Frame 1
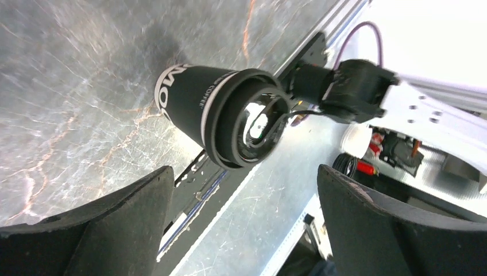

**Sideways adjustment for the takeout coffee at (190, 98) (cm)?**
4.4 to the left

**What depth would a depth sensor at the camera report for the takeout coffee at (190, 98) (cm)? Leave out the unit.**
20.4

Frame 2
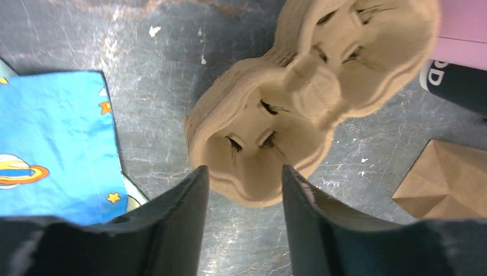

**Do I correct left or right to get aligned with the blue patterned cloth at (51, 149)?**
left

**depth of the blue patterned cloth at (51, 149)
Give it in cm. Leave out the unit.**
22.1

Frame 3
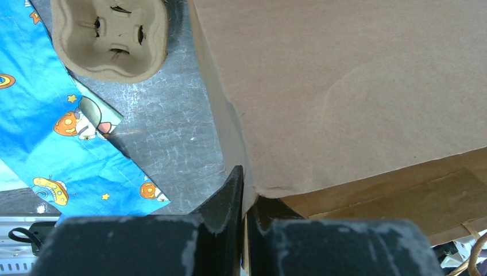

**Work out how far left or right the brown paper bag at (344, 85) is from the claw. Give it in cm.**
5.9 to the right

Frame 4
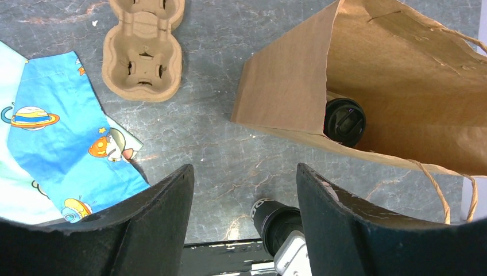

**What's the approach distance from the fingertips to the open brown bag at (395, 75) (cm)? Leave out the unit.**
21.5

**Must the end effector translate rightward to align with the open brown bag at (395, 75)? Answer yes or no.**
yes

